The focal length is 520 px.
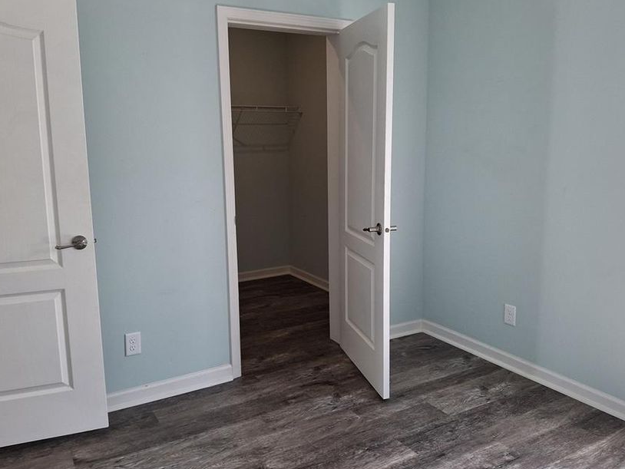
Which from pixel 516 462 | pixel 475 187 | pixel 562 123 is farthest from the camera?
pixel 475 187

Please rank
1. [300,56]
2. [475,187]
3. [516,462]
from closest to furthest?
1. [516,462]
2. [475,187]
3. [300,56]

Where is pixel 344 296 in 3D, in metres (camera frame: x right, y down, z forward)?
(0.21, 0.40, 3.41)

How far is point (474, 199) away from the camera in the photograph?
3306mm

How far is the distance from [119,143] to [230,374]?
146 centimetres

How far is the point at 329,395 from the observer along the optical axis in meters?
2.89

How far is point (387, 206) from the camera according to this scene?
2671mm

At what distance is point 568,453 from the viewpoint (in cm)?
233

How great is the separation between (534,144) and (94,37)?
7.70 feet

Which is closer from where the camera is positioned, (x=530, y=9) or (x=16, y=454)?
(x=16, y=454)

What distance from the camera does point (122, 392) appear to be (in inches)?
110

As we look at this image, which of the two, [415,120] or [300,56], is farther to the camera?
[300,56]

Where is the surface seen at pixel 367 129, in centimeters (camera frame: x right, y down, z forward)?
(30, -57, 285)

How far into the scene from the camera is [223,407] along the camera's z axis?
9.19ft

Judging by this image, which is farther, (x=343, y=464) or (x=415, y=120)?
(x=415, y=120)

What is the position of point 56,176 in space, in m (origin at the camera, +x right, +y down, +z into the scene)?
(-1.13, -0.26, 2.31)

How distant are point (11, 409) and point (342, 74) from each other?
2.49 meters

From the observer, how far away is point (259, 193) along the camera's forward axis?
531 centimetres

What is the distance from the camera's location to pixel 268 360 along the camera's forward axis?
132 inches

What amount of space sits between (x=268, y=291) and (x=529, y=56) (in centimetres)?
301

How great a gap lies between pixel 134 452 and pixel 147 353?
0.58m

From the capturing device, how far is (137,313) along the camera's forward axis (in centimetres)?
280

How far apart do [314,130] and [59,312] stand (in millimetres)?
3096
